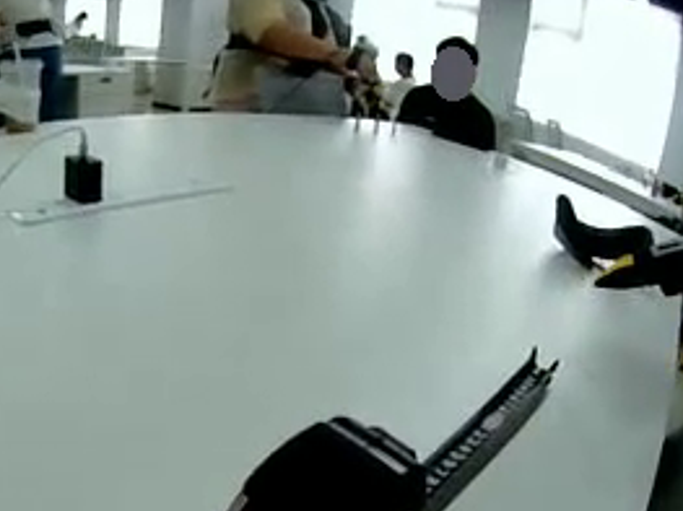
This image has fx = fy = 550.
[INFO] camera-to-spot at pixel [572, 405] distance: 0.41 meters
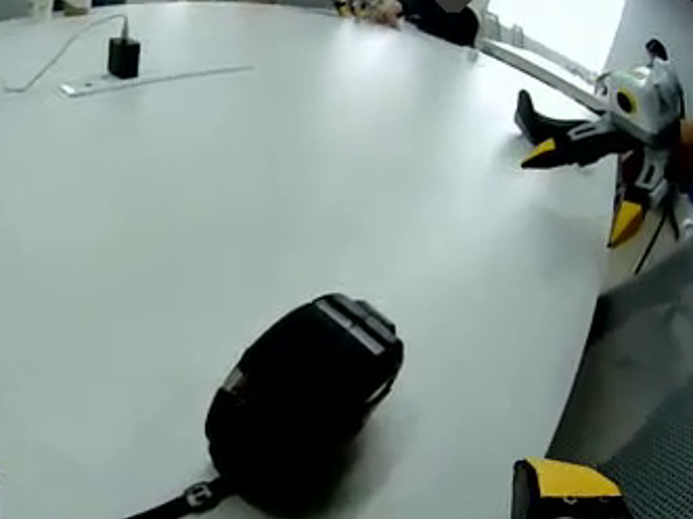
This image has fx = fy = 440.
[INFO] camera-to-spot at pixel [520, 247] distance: 0.45 meters
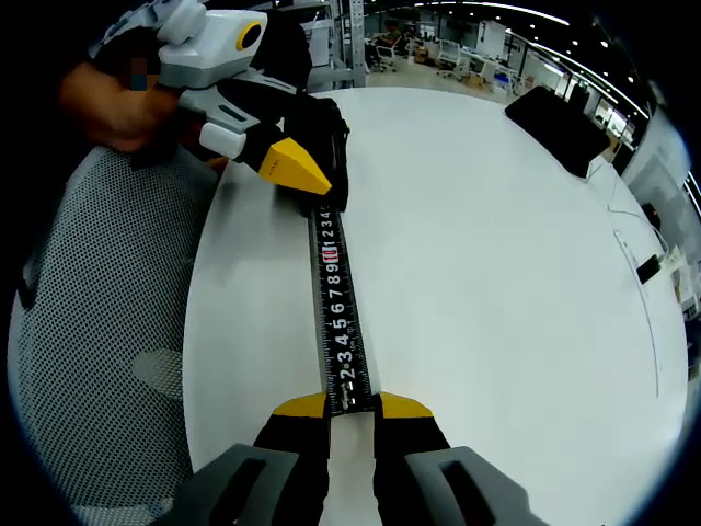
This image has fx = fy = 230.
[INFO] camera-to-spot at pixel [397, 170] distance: 0.22 meters
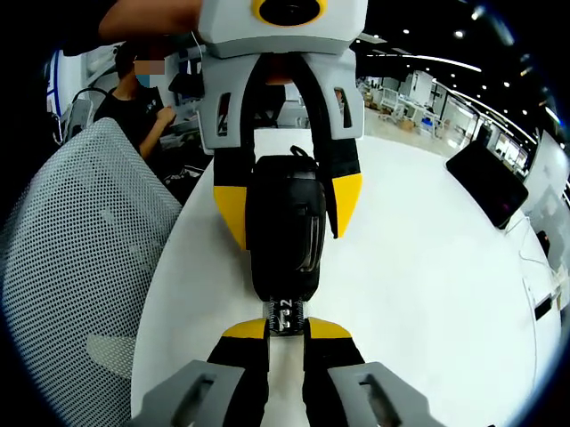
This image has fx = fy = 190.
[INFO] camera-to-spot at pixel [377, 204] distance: 0.23 meters
